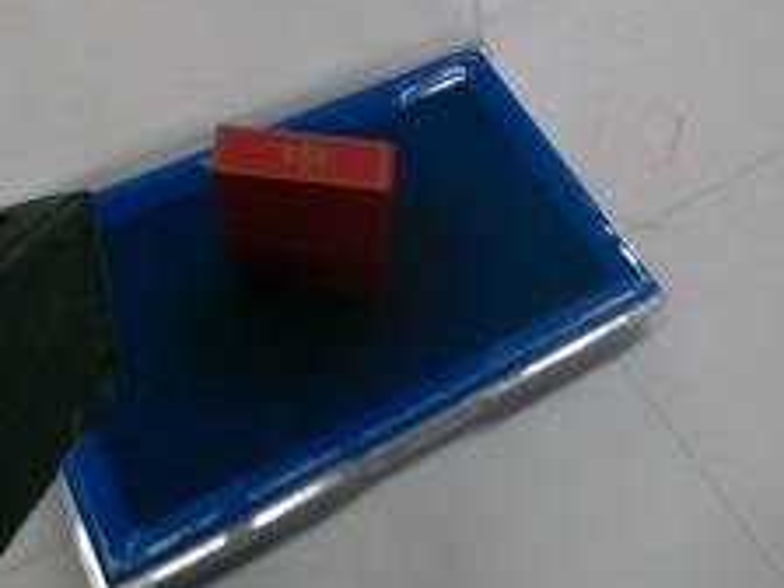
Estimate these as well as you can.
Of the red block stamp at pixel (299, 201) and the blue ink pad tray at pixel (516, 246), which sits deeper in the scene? the blue ink pad tray
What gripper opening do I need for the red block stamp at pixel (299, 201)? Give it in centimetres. 3.2 cm
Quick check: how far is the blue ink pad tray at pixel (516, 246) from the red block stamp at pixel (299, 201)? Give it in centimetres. 6.0 cm
